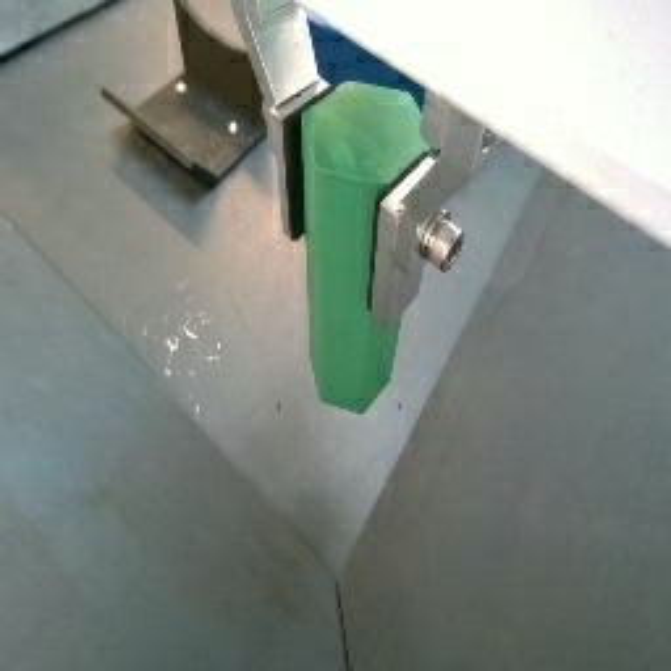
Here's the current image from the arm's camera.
> Would the peg near x=355, y=302 be farther from the viewpoint than the spot at pixel x=577, y=266?
Nope.
> Is the spot at pixel x=404, y=245 or is the spot at pixel x=224, y=121 the farther one from the camera?
The spot at pixel x=224, y=121.
> How far is the spot at pixel x=271, y=342 located from the peg near x=355, y=302? A rough figure will do. Say it as you would aloud.
Nineteen centimetres.
> What is the depth value of the spot at pixel x=187, y=386? A rough figure will do. Say it as you would aloud.
Thirty-one centimetres.
> Please tell me the depth of the spot at pixel x=90, y=588 as seen from the camera. A rough figure will do. Say it as you would aloud.
Seventeen centimetres.
